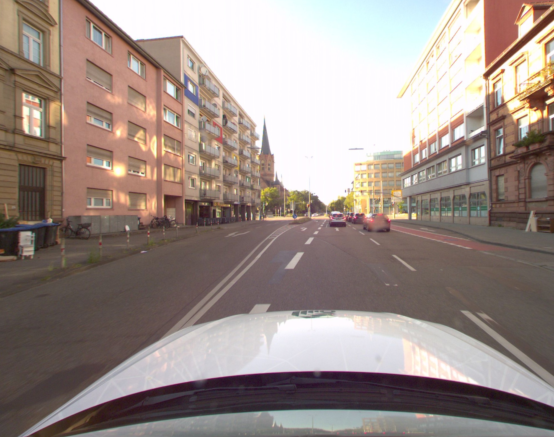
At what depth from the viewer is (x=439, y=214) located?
31.4m

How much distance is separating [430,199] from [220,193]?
29.7m

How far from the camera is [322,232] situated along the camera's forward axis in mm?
18898

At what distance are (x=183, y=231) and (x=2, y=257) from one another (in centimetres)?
1367

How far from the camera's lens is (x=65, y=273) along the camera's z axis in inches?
330

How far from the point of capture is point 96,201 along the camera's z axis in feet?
68.2

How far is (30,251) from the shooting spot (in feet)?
36.5

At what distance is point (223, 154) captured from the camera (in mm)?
44050

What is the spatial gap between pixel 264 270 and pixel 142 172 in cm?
2187

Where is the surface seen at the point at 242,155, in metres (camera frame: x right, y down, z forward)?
(-5.97, -11.28, 49.41)

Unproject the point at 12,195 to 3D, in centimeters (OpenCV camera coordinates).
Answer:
(-1311, -121, 1531)

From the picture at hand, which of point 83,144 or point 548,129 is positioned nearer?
point 548,129

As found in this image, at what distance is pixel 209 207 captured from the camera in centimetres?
3828

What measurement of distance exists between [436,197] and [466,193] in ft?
24.7

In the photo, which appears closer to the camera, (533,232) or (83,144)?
(533,232)

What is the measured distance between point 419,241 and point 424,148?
2893 centimetres

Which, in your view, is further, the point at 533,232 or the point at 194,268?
the point at 533,232

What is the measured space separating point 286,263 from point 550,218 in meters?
15.8

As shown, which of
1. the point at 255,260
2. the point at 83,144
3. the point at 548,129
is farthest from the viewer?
the point at 83,144

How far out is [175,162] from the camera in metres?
29.2

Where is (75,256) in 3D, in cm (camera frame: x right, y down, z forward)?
(-754, 141, 1138)

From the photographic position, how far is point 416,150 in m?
39.1

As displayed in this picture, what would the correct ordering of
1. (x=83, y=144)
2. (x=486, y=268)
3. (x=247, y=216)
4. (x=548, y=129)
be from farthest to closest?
1. (x=247, y=216)
2. (x=83, y=144)
3. (x=548, y=129)
4. (x=486, y=268)
